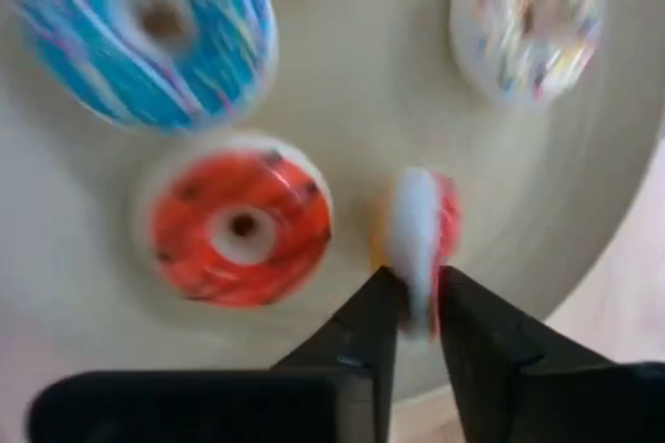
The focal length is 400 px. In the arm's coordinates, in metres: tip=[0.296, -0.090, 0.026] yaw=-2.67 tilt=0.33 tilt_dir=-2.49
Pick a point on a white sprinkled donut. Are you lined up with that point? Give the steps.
White sprinkled donut: pixel (525, 44)
Spot straight below the gripper: (390, 250)
Error right in the image ~ 0.035 m
Error up in the image ~ 0.065 m
Image right, in the arm's axes = (cos(yaw), sin(yaw)) = (cos(-2.67), sin(-2.67)) = (-0.891, -0.454)
Image up, in the arm's axes = (-sin(yaw), cos(yaw)) = (0.454, -0.891)
Move = error right * image right + error up * image up = 0.035 * (-0.891, -0.454) + 0.065 * (0.454, -0.891) = (-0.002, -0.074) m
Goal = tip + move = (0.296, -0.090) + (-0.002, -0.074) = (0.294, -0.164) m
Length of the move = sqrt((-0.002)**2 + (-0.074)**2) = 0.074 m
Lined up (within 0.02 m)? 0.074 >= 0.02, so no
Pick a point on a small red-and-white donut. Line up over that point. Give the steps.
Small red-and-white donut: pixel (418, 246)
Spot straight below the gripper: (390, 250)
Error right in the image ~ -0.006 m (measured parallel to the ground, though from here the point appears right of the landing spot)
Error up in the image ~ 0.017 m
Image right, in the arm's axes = (cos(yaw), sin(yaw)) = (cos(-2.67), sin(-2.67)) = (-0.891, -0.454)
Image up, in the arm's axes = (-sin(yaw), cos(yaw)) = (0.454, -0.891)
Move = error right * image right + error up * image up = -0.006 * (-0.891, -0.454) + 0.017 * (0.454, -0.891) = (0.013, -0.012) m
Goal = tip + move = (0.296, -0.090) + (0.013, -0.012) = (0.309, -0.102) m
Length of the move = sqrt(0.013**2 + (-0.012)**2) = 0.018 m
Lined up already (within 0.02 m)? 0.018 < 0.02, so yes
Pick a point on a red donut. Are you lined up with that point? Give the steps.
Red donut: pixel (240, 227)
Spot straight below the gripper: (390, 250)
Error right in the image ~ -0.046 m
Error up in the image ~ 0.019 m
Image right, in the arm's axes = (cos(yaw), sin(yaw)) = (cos(-2.67), sin(-2.67)) = (-0.891, -0.454)
Image up, in the arm's axes = (-sin(yaw), cos(yaw)) = (0.454, -0.891)
Move = error right * image right + error up * image up = -0.046 * (-0.891, -0.454) + 0.019 * (0.454, -0.891) = (0.050, 0.004) m
Goal = tip + move = (0.296, -0.090) + (0.050, 0.004) = (0.346, -0.086) m
Length of the move = sqrt(0.050**2 + 0.004**2) = 0.050 m
Lined up (within 0.02 m)? 0.050 >= 0.02, so no
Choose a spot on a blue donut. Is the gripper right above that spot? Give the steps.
Blue donut: pixel (149, 49)
Spot straight below the gripper: (390, 250)
Error right in the image ~ -0.060 m
Error up in the image ~ 0.060 m
Image right, in the arm's axes = (cos(yaw), sin(yaw)) = (cos(-2.67), sin(-2.67)) = (-0.891, -0.454)
Image up, in the arm's axes = (-sin(yaw), cos(yaw)) = (0.454, -0.891)
Move = error right * image right + error up * image up = -0.060 * (-0.891, -0.454) + 0.060 * (0.454, -0.891) = (0.081, -0.026) m
Goal = tip + move = (0.296, -0.090) + (0.081, -0.026) = (0.377, -0.116) m
Length of the move = sqrt(0.081**2 + (-0.026)**2) = 0.085 m
Lined up (within 0.02 m)? 0.085 >= 0.02, so no
